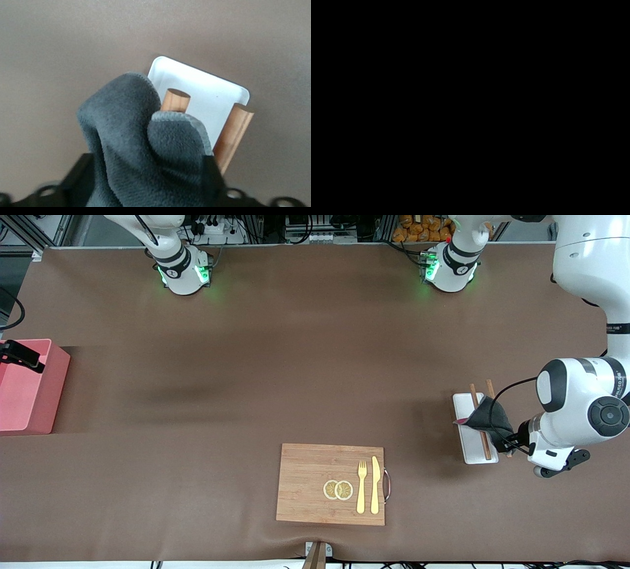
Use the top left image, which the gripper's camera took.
Q: left/right distance from the fingertips to the tray near (207,93)
Roughly is fine.
A: 2 inches to the right
Q: How far forward along the tool axis does the tray near (207,93) sit relative to the gripper's fingertips? Roughly is fine.
A: Approx. 5 inches
